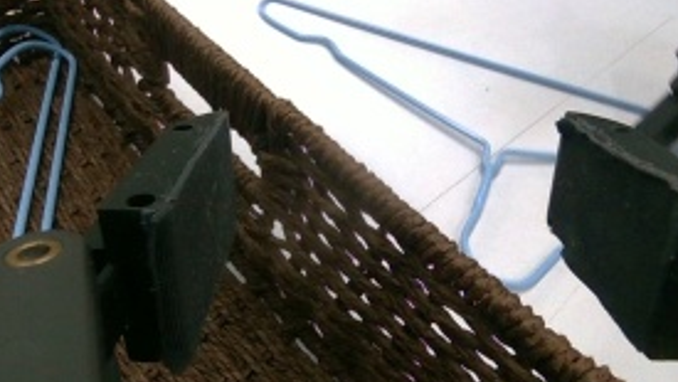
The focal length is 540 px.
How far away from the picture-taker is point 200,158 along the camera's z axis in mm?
94

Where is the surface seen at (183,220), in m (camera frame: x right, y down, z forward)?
(-0.024, 0.005, 0.083)

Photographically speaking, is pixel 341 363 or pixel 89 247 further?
pixel 341 363

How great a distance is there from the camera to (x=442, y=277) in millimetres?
154

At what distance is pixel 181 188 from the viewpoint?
0.273ft

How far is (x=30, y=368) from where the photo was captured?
0.057 metres

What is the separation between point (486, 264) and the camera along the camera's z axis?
29.2 cm

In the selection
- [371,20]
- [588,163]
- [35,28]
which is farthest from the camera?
[371,20]

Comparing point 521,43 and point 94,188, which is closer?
point 94,188

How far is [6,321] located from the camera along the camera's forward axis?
0.063m

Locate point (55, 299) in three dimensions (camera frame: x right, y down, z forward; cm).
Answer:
(-3.5, 1.3, 6.7)

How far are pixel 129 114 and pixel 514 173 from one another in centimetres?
23.2

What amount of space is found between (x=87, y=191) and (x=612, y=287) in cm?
26.5

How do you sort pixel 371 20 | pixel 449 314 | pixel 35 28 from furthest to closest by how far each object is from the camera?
1. pixel 371 20
2. pixel 35 28
3. pixel 449 314

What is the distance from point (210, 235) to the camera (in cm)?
9.8

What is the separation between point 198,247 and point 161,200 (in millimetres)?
15

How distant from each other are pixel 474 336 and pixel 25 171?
0.253 m

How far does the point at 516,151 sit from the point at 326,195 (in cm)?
20.6

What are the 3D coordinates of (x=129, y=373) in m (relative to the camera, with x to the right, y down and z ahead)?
(-0.089, 0.077, 0.229)

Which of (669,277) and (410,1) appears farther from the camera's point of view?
(410,1)

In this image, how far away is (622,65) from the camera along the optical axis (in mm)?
433

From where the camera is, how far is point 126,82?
273mm
